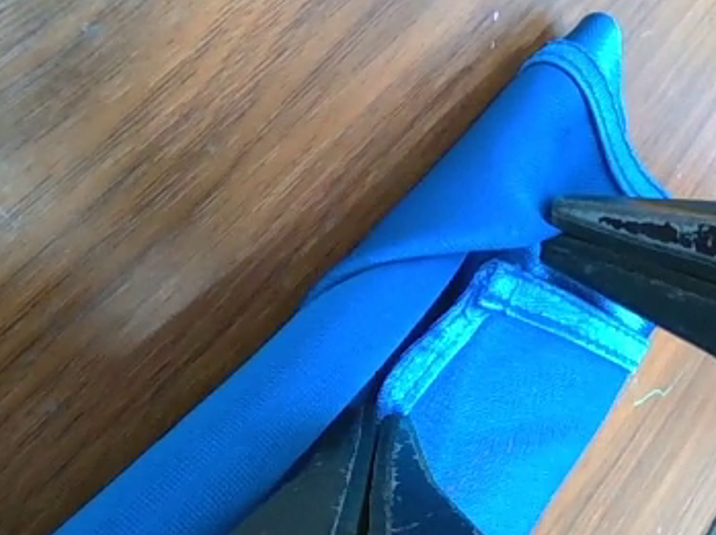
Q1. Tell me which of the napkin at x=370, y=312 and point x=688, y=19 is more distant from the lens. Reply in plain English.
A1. Point x=688, y=19 is the farther one.

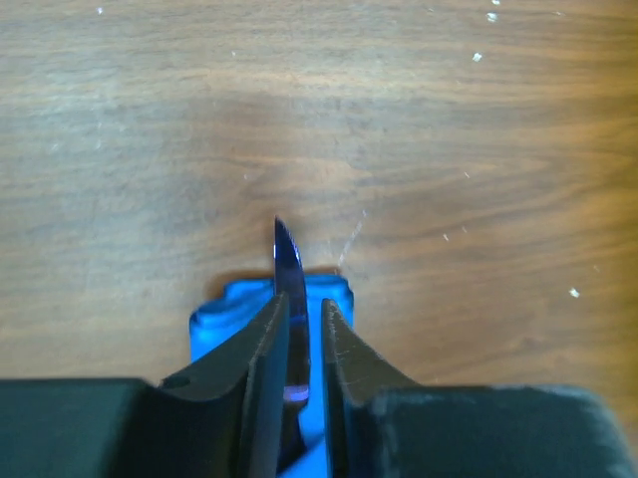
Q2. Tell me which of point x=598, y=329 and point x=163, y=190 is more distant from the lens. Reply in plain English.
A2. Point x=598, y=329 is the farther one.

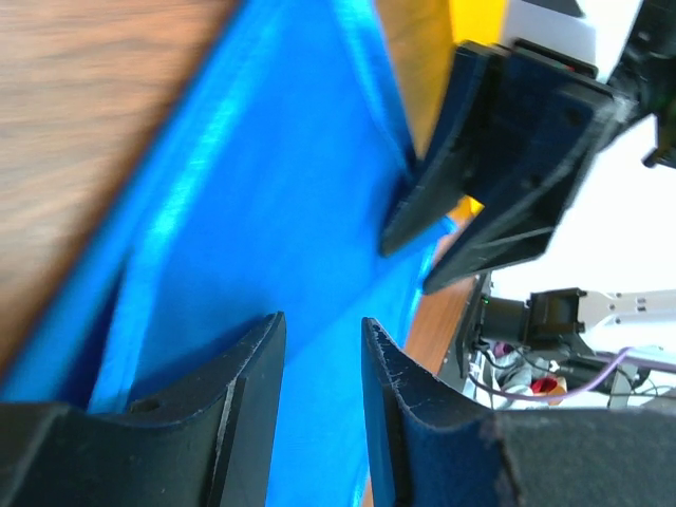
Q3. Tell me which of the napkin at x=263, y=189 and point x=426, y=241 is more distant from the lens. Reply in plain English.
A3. Point x=426, y=241 is the farther one.

